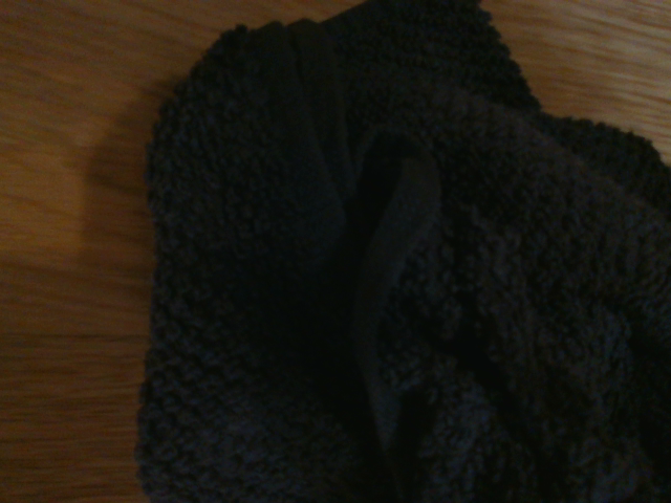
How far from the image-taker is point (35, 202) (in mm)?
152

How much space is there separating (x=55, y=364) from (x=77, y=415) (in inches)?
0.57

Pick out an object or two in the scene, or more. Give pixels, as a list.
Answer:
- dark knitted rag [398,274]

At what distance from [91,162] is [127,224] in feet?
0.055

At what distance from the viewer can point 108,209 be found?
0.506ft

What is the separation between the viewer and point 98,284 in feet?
0.515

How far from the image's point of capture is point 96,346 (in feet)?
0.524

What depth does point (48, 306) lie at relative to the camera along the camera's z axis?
156 millimetres

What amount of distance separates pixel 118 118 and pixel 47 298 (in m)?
0.047

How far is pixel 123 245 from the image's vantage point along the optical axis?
15.6 centimetres

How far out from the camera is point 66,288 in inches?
6.15

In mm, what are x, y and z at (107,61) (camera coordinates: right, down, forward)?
(-53, -43, 149)

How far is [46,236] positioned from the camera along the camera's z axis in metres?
0.153

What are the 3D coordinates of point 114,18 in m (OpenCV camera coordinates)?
(-0.051, -0.052, 0.147)
